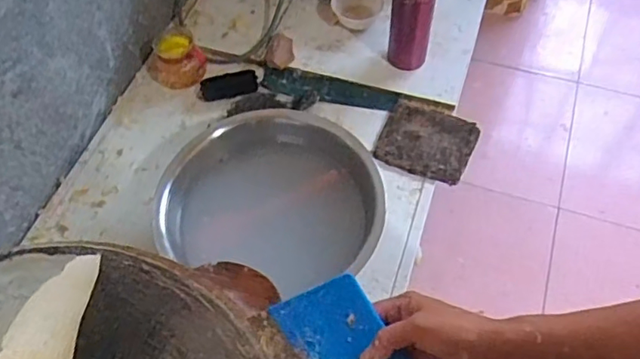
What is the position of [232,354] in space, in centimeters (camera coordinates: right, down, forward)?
(-8.6, 17.1, 54.9)

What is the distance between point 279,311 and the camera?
1.665 ft

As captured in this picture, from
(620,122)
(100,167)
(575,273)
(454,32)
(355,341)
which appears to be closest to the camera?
(355,341)

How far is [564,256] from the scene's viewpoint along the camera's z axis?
4.914ft

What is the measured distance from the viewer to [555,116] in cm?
176.5

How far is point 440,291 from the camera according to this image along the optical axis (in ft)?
4.69

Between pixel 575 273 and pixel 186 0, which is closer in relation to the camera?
pixel 186 0

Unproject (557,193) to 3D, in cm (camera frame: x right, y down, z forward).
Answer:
(68.1, 4.0, 160.6)

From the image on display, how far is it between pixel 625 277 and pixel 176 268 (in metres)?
1.28

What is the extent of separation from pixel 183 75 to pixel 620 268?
120.4 cm

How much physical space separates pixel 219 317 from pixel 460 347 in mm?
244

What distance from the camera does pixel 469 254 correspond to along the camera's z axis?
1.49 metres

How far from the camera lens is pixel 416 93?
42.53 inches

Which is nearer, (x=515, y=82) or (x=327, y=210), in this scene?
(x=327, y=210)

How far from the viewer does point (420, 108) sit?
1.06 m

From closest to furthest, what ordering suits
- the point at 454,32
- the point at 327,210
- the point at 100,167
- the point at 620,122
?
the point at 327,210 < the point at 100,167 < the point at 454,32 < the point at 620,122

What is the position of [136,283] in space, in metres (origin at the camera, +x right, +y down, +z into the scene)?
(-0.194, 0.110, 0.590)

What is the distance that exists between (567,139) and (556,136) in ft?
0.11

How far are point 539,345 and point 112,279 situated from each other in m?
0.42

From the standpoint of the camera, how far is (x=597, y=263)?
4.865ft

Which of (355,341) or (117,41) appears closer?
(355,341)

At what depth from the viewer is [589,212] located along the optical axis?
1.57 meters

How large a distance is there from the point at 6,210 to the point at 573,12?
6.105 ft
